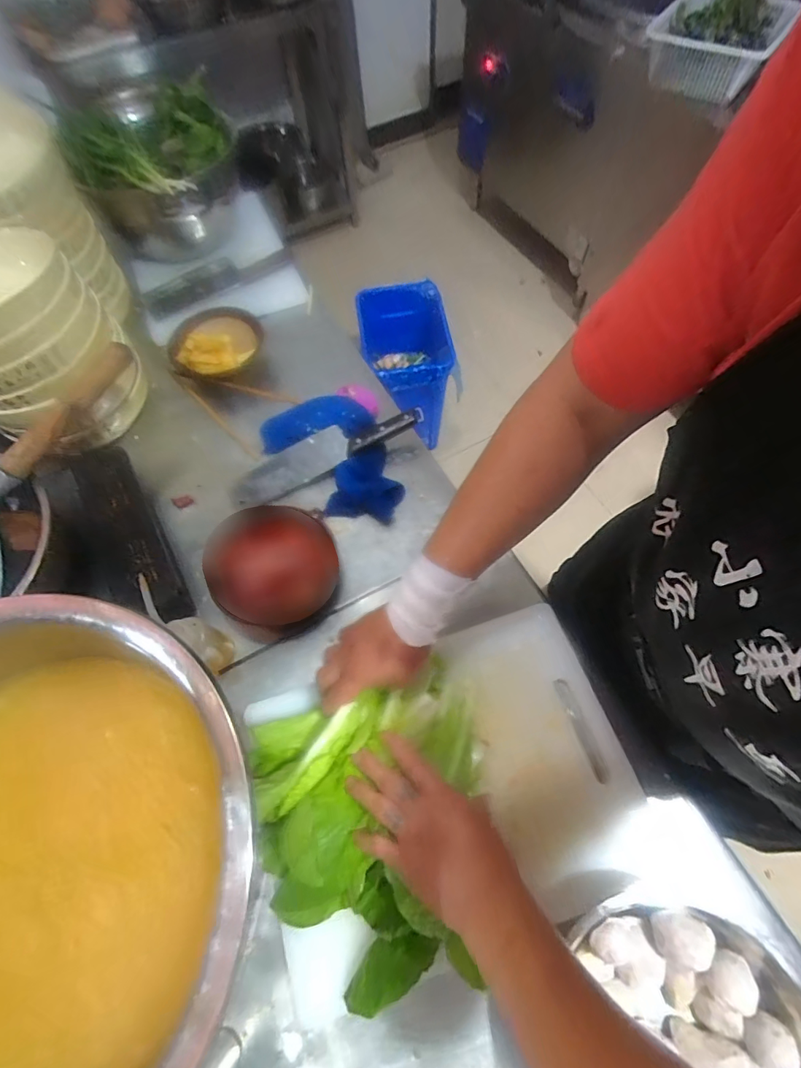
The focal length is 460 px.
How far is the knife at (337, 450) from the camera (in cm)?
71.1
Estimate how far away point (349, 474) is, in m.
0.688
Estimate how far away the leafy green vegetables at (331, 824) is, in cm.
46.1
